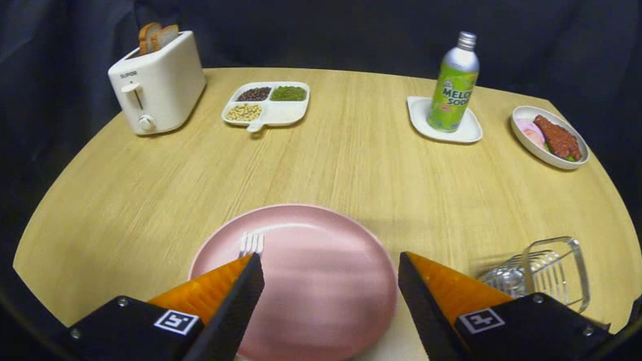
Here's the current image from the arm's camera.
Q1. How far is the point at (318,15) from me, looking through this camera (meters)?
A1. 0.546 meters

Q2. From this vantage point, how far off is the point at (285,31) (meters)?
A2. 0.599 meters

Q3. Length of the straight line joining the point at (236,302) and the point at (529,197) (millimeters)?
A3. 410 millimeters

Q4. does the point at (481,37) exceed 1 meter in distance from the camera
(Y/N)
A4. N

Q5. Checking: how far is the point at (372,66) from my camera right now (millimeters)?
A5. 636 millimeters

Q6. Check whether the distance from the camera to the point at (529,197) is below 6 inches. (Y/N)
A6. N

